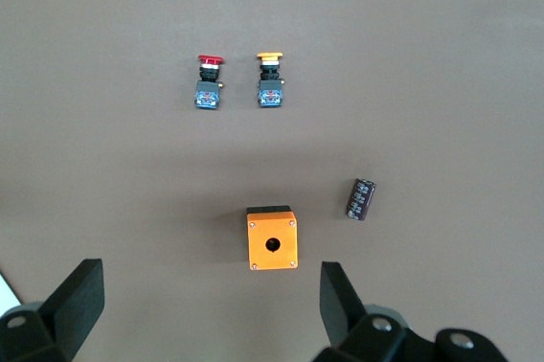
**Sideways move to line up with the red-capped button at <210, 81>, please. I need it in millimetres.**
It comes to 30 millimetres left.

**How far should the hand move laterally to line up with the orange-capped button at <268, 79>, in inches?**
Roughly 2.3 inches right.

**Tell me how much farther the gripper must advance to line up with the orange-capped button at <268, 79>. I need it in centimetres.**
40.1 centimetres ahead.

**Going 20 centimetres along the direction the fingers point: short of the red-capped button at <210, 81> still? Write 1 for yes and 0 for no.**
1

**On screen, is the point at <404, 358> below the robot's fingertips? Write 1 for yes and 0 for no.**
1.

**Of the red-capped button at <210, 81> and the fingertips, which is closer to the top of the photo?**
The red-capped button at <210, 81> is closer to the top edge than the fingertips.

